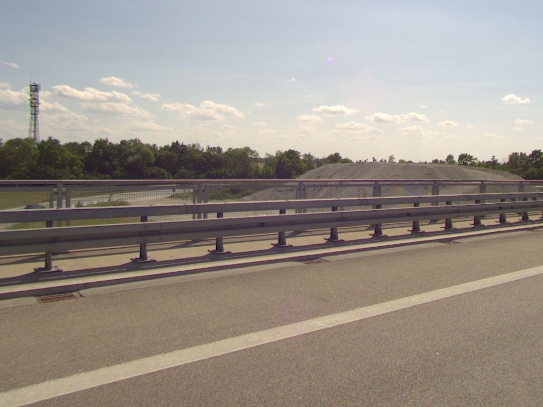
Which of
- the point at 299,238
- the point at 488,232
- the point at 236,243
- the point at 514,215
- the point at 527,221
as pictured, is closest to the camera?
the point at 236,243

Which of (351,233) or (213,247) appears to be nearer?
(213,247)

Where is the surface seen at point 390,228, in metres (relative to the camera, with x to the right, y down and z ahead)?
(2.84, 0.57, 11.48)

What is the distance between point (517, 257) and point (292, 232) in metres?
4.33

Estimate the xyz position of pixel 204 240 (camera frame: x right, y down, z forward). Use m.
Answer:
(-1.24, 0.65, 9.12)

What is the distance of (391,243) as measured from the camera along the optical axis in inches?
382

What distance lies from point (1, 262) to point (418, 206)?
26.7 ft

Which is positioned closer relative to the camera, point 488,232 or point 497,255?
point 497,255

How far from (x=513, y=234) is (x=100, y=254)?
9.52 meters

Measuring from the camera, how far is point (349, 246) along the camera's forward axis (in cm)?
918

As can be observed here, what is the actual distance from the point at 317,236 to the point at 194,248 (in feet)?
9.12

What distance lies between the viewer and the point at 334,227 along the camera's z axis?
10.0 m

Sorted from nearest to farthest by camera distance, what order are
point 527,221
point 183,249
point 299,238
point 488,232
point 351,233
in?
point 183,249 → point 299,238 → point 351,233 → point 488,232 → point 527,221

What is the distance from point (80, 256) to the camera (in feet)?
25.3

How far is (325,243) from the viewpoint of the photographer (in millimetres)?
9536

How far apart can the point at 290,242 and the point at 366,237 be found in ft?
5.93

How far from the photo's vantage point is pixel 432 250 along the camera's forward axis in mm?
9283

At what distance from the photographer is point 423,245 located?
995 centimetres

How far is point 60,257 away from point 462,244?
754 centimetres

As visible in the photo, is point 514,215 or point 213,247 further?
point 514,215

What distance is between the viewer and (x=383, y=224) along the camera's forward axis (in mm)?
11989

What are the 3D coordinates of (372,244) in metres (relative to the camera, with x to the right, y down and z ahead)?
(1.99, 0.76, 9.52)

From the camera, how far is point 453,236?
10.9 metres
